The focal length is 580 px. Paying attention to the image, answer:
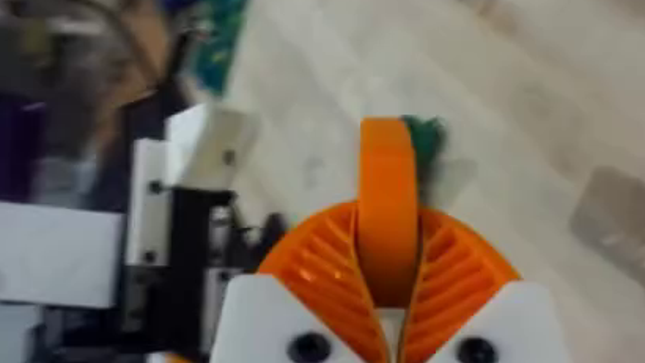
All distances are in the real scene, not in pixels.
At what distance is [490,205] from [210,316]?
0.184 meters

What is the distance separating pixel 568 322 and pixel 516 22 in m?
0.193

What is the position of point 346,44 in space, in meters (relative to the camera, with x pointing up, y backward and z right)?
(0.124, -0.528, 0.023)

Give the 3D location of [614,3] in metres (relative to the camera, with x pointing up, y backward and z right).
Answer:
(0.100, -0.312, 0.164)

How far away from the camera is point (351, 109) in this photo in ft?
1.664

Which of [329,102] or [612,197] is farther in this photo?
[329,102]

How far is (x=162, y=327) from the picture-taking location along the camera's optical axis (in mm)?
332

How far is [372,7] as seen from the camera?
1.662ft

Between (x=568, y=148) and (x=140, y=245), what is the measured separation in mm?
249

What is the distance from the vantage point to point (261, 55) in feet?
2.206

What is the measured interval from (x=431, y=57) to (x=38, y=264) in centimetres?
29.3

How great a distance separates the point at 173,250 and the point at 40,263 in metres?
0.071

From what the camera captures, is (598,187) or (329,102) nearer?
(598,187)

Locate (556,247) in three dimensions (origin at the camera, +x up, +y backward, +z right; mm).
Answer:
(-37, -314, 132)

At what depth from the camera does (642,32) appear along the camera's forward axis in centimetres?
29.4

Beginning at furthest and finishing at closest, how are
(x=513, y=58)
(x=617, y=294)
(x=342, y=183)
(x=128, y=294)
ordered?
(x=342, y=183) > (x=513, y=58) > (x=128, y=294) > (x=617, y=294)

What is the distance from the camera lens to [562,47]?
334mm

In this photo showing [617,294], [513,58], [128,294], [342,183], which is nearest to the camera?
[617,294]

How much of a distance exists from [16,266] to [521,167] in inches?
11.59

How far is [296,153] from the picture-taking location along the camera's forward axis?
22.65 inches

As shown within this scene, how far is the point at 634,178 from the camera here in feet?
0.926

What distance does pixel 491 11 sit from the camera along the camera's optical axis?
38.8cm

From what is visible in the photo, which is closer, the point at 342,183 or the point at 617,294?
the point at 617,294
